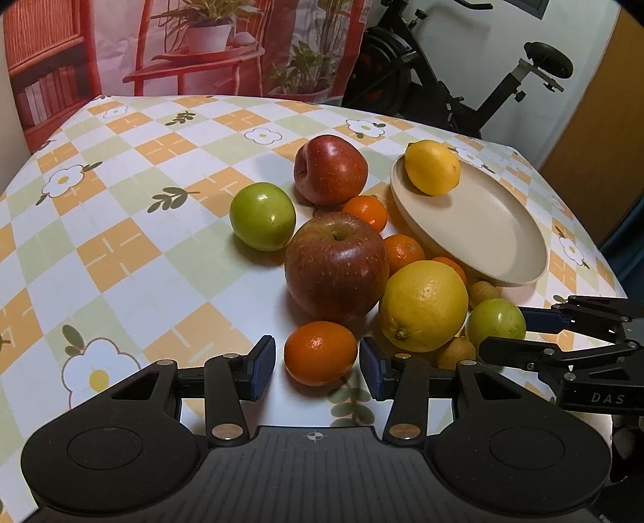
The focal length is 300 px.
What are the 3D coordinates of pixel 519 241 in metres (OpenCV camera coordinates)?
(0.238, -0.036, 0.292)

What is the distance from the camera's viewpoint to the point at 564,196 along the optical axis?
660 millimetres

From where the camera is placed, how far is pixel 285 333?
186mm

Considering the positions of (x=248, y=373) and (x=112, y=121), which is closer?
(x=248, y=373)

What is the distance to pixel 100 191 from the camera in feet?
0.74

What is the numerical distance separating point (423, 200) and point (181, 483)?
310 mm

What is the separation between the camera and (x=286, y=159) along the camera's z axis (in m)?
0.30

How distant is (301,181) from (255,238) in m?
0.07

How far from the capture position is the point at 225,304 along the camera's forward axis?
0.19 meters

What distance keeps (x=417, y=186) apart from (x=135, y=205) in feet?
0.90

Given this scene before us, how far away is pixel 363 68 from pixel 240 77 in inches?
26.31

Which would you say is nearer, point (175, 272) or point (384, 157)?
point (175, 272)

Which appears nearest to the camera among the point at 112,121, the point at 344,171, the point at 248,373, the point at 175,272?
the point at 248,373

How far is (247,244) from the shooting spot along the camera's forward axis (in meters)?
0.22

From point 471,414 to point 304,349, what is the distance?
0.09m

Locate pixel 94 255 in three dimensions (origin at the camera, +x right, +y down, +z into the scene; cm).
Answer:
(-17.0, -1.3, 18.6)

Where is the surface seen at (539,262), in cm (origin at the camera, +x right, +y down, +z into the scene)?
(23.4, -1.0, 25.1)

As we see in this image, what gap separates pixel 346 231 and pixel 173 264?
0.407ft

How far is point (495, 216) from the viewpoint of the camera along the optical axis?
0.31 m

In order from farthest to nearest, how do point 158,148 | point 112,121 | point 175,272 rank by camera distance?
point 112,121
point 158,148
point 175,272

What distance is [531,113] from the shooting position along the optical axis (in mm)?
975

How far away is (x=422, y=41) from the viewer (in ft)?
3.68
